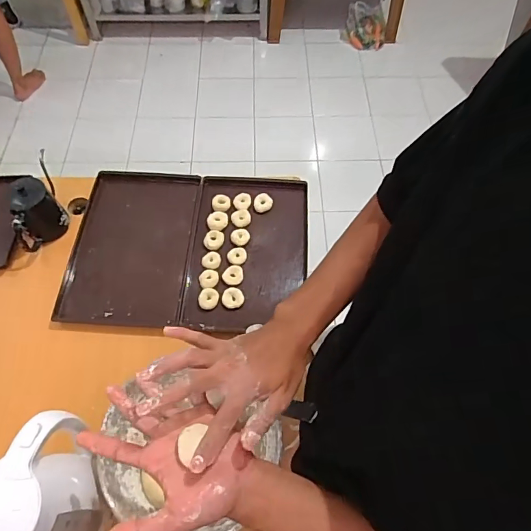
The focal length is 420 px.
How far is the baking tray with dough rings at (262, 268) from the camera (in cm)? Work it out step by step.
Opposite edges: (241, 177), (241, 332)
True span ~ 33.2 cm
Span in pixels = 332 - 177 = 155 px
Distance = focal length * true span / span in pixels = 420 * 33.2 / 155 = 90.0 cm
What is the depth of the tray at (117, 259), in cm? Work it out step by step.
Opposite edges: (139, 173), (113, 326)
True span ~ 33.1 cm
Span in pixels = sqrt((139 - 113)**2 + (326 - 173)**2) = 155 px
Distance = focal length * true span / span in pixels = 420 * 33.1 / 155 = 89.7 cm
